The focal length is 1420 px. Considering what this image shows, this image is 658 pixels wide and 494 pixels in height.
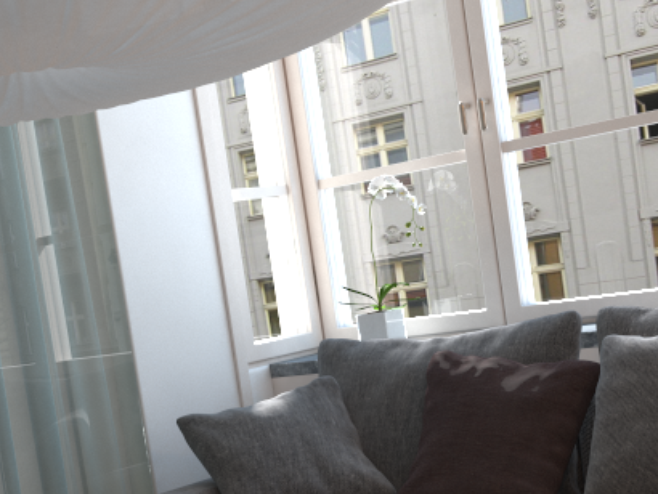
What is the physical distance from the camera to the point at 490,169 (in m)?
4.49

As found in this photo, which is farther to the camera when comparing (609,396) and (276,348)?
(276,348)

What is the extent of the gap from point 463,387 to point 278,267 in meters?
37.6

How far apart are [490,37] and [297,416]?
19257 millimetres

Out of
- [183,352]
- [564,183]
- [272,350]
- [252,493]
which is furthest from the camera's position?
[564,183]

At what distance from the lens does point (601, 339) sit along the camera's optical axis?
3.69 meters

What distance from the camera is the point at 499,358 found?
3.74 m

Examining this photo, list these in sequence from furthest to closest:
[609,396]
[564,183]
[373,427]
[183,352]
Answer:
[564,183] > [183,352] > [373,427] > [609,396]

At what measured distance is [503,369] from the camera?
3.69 meters

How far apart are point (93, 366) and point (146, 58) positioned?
6.40ft

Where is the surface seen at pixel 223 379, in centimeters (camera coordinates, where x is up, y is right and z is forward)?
(-41, -33, 443)

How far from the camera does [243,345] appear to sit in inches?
178

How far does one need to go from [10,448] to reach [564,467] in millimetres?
1425

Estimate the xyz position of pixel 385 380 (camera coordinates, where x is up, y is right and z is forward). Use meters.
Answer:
(-0.37, 0.16, 3.96)

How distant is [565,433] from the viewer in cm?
351

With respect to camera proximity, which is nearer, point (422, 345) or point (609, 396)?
point (609, 396)

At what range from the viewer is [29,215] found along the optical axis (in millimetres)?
3853

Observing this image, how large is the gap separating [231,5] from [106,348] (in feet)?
7.06

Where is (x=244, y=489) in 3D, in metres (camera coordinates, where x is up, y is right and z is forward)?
(-0.63, -0.22, 3.68)

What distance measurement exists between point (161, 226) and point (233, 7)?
2301 millimetres

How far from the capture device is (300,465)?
12.3 ft

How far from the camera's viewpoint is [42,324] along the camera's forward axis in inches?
151
